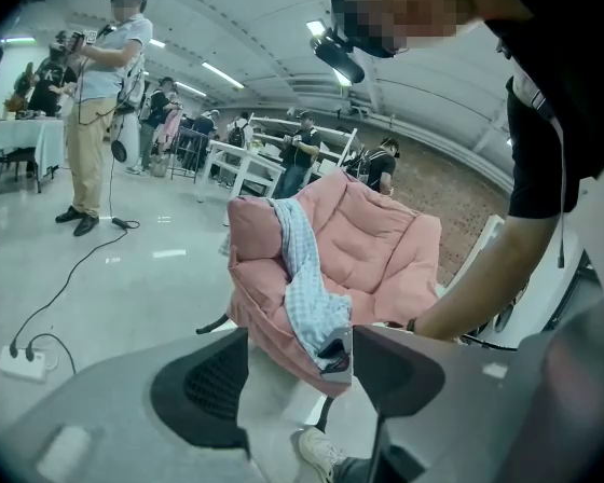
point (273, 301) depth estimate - 0.4 m.
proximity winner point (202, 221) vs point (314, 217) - Point (314, 217).
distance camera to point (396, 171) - 2.7 m.
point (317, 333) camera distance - 0.3 m.
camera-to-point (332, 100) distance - 2.7 m.
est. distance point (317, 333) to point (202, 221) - 1.6 m.
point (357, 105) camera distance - 2.5 m.
